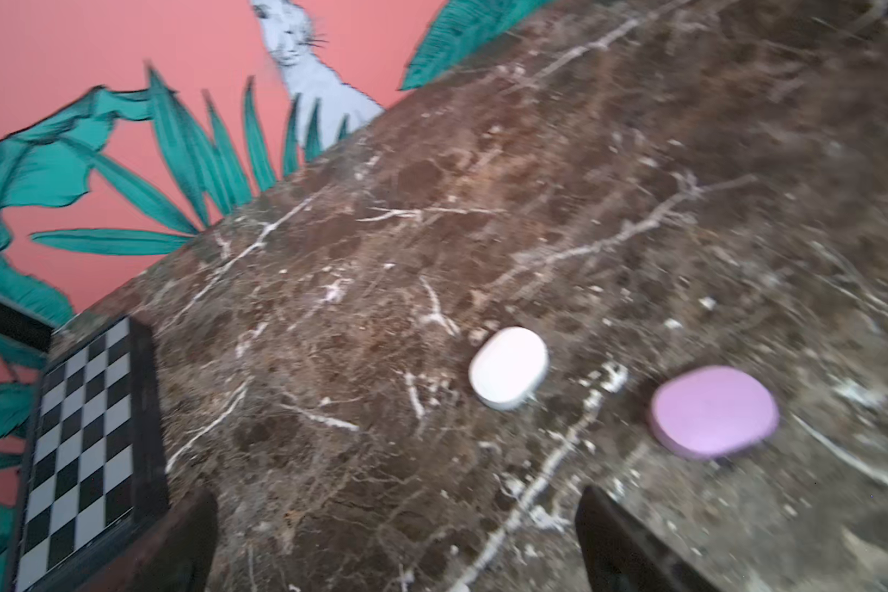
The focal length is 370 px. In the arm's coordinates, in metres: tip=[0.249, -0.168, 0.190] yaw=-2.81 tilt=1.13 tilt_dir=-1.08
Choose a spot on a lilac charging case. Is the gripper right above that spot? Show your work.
Lilac charging case: pixel (714, 412)
Spot straight below the gripper: (481, 556)
Error right in the image ≈ 0.147 m
Error up in the image ≈ 0.059 m
Image right, in the arm's axes = (cos(yaw), sin(yaw)) = (cos(-2.81), sin(-2.81)) = (-0.946, -0.326)
Image up, in the arm's axes = (-sin(yaw), cos(yaw)) = (0.326, -0.946)
Move = error right × image right + error up × image up = 0.147 × (-0.946, -0.326) + 0.059 × (0.326, -0.946) = (-0.120, -0.104) m
Goal = tip + move = (0.249, -0.168) + (-0.120, -0.104) = (0.129, -0.272) m
Length of the move = √((-0.120)² + (-0.104)²) = 0.159 m
Lined up (within 0.02 m)? 0.159 ≥ 0.02, so no
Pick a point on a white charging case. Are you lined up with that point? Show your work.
White charging case: pixel (508, 367)
Spot straight below the gripper: (481, 556)
Error right in the image ≈ 0.038 m
Error up in the image ≈ 0.102 m
Image right, in the arm's axes = (cos(yaw), sin(yaw)) = (cos(-2.81), sin(-2.81)) = (-0.946, -0.326)
Image up, in the arm's axes = (-sin(yaw), cos(yaw)) = (0.326, -0.946)
Move = error right × image right + error up × image up = 0.038 × (-0.946, -0.326) + 0.102 × (0.326, -0.946) = (-0.003, -0.109) m
Goal = tip + move = (0.249, -0.168) + (-0.003, -0.109) = (0.246, -0.277) m
Length of the move = √((-0.003)² + (-0.109)²) = 0.109 m
Lined up (within 0.02 m)? 0.109 ≥ 0.02, so no
